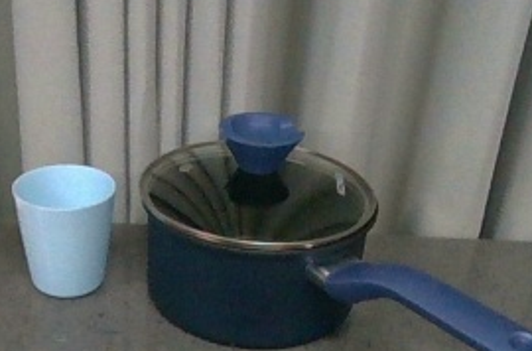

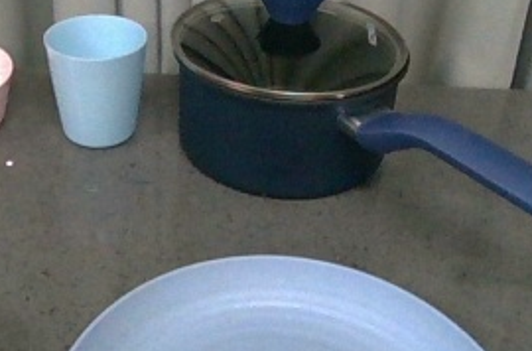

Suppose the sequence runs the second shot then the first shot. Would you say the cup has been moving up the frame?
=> No
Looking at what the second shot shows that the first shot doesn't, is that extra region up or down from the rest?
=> Down
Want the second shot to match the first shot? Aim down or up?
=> Up
